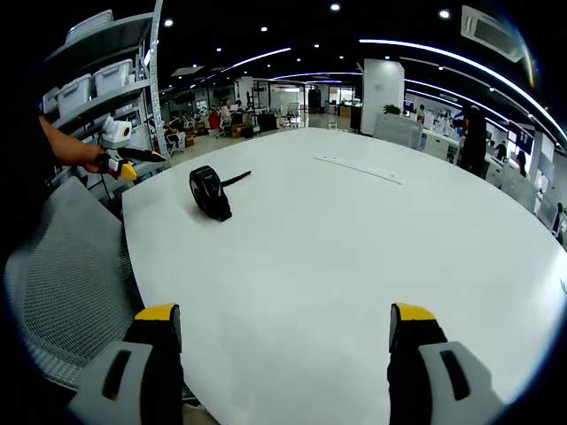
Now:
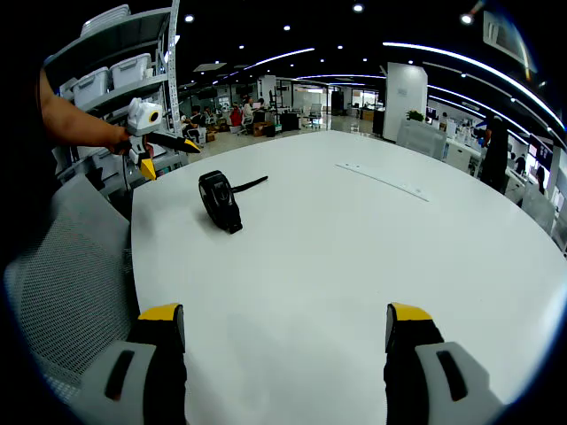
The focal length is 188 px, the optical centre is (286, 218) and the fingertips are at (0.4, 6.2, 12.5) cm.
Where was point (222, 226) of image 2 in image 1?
[213, 215]
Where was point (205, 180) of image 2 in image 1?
[196, 174]
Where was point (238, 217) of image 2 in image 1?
[228, 206]
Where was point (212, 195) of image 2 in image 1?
[203, 187]
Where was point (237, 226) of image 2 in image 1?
[227, 214]
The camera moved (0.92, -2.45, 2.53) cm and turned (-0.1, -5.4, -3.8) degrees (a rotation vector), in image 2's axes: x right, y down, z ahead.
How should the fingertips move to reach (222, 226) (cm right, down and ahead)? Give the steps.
In image 1: (213, 215)
Lens distortion: small
Without the rotation = (213, 215) rotated by (0.1, 5.4, 3.8) degrees = (233, 211)
Parallax in y = 211 - 226 = -15 px
Pixels from centre = 211 - 218 = -7 px
Depth = (focal length · move down - pixels from centre · move ahead) / parallax = (188 · (-2.45) - (-7) · 2.53) / (-15) = (-460.6 - (-17.71)) / (-15) = -442.89 / (-15) = 29.5 cm
Right of the camera ≈ -10.4 cm
Down from the camera ≈ 1.2 cm
Offset = (right, down, depth) - fingertips = (-10.4, 1.2, 29.5) - (0.4, 6.2, 12.5) = (-10.8, -5.0, 17.0) cm
If I closed now, would that point be between the fingertips? no
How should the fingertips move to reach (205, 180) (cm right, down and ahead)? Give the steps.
In image 1: (196, 174)
Lens distortion: too large to triangulate
Depth ≈ 28.1 cm
Right of the camera ≈ -13.1 cm
Down from the camera ≈ -6.3 cm
Offset = (right, down, depth) - fingertips = (-13.1, -6.3, 28.1) - (0.4, 6.2, 12.5) = (-13.5, -12.5, 15.6) cm
If I closed now, would that point be between the fingertips? no
